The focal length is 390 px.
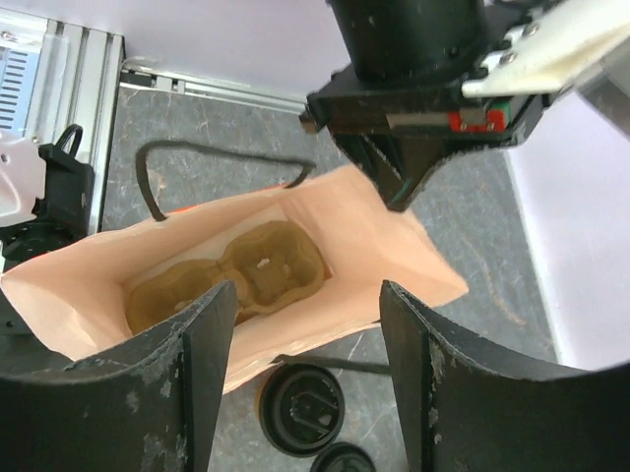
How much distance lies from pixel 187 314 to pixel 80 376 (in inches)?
1.79

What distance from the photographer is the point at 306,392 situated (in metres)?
0.375

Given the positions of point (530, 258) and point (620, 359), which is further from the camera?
point (530, 258)

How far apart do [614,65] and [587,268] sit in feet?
2.184

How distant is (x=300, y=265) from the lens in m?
0.420

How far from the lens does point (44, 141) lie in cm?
45.8

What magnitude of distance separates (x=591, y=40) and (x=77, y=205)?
0.363 metres

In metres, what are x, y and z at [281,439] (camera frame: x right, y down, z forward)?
(-0.030, 0.188, 0.355)

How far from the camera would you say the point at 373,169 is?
23.2 cm

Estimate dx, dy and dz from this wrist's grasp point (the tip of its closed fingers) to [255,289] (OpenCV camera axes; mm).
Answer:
(-62, 38, 276)

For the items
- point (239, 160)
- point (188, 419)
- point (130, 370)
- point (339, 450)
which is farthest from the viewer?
point (239, 160)

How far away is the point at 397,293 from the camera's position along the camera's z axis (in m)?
0.129

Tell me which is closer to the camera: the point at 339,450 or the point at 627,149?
the point at 339,450

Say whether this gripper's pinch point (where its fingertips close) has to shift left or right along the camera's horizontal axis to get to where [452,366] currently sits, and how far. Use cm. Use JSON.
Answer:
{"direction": "right", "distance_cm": 2.9}

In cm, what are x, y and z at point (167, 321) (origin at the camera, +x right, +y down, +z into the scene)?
(-4.0, 2.3, 10.4)

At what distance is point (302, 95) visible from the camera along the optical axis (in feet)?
2.146

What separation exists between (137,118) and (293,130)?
0.737ft

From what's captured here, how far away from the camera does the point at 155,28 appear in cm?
53.7

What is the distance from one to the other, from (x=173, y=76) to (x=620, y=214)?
729mm

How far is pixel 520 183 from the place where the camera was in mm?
762

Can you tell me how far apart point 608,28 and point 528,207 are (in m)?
0.726

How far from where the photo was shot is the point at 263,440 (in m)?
0.439

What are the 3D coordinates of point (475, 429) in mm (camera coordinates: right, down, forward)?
(27, 32, 64)

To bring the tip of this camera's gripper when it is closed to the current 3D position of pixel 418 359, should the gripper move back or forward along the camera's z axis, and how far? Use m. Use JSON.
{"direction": "back", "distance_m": 0.052}

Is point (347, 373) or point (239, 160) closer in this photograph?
point (347, 373)

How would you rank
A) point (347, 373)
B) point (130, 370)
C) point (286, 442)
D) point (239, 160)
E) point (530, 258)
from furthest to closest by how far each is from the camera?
point (530, 258)
point (239, 160)
point (347, 373)
point (286, 442)
point (130, 370)

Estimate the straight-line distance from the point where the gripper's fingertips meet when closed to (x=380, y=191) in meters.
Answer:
0.117
